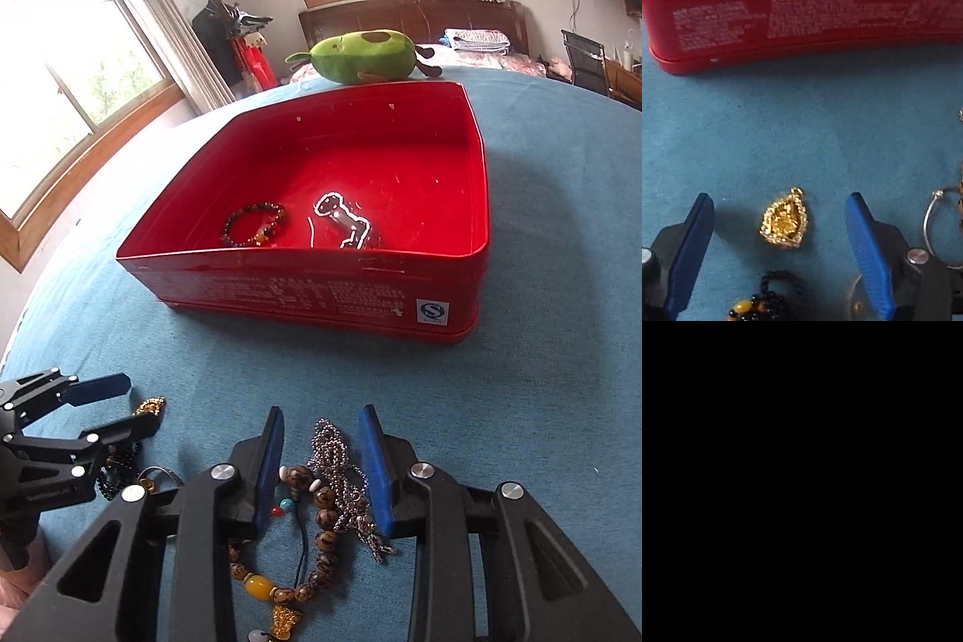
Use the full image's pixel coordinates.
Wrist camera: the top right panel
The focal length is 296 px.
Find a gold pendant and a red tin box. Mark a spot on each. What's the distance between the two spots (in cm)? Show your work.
Gold pendant: at (783, 226), depth ≈ 12.8 cm
Red tin box: at (817, 24), depth ≈ 14.6 cm
Gap across the image ≈ 9.9 cm
Depth gap = 14.6 - 12.8 = 1.8 cm
Total distance = √(gap across the image² + depth gap²) = √(9.9² + 1.8²) = 10.1 cm
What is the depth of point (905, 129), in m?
0.159
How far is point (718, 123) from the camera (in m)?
0.146
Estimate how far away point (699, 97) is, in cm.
15.1
